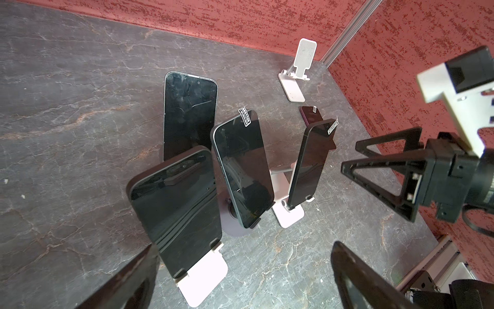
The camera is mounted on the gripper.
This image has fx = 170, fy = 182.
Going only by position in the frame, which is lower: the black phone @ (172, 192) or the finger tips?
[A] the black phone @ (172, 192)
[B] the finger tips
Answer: [B] the finger tips
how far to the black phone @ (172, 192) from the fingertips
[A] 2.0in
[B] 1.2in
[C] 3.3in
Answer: [C] 3.3in
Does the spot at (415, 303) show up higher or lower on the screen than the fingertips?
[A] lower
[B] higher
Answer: [A] lower
